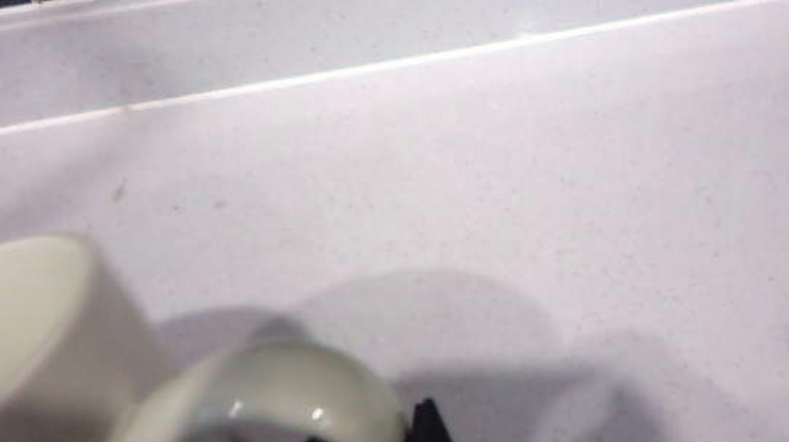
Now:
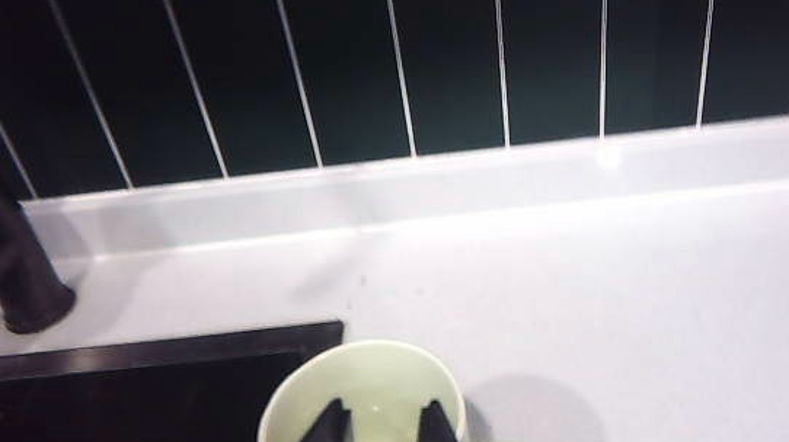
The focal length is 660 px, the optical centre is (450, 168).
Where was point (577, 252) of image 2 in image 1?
[495, 119]
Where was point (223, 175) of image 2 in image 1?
out of view
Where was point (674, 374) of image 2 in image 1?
[684, 324]
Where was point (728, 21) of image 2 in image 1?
out of view
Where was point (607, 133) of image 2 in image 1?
out of view
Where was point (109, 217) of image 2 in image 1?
out of view
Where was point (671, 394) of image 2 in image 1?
[684, 367]
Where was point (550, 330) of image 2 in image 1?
[452, 258]
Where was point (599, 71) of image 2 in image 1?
out of view
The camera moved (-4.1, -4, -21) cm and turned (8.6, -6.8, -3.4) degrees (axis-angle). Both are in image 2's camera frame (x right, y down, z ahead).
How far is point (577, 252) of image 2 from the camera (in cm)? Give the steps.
Match in image 1: (495, 119)
Lens distortion: small
Without the rotation = (495, 119) rotated by (-8.6, 6.8, 3.4) degrees = (575, 223)
Parallax in y = 223 - 252 = -29 px
Pixels from centre = 223 - 168 = 55 px
Depth = (focal length * move down - pixels from centre * move ahead) / parallax = (660 * (-4) - 55 * (-21)) / (-29) = (-2640 - (-1155)) / (-29) = -1485 / (-29) = 51.2 cm
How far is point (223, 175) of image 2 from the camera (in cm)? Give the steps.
Match in image 1: out of view, so can't triangulate
Depth: about 54.2 cm
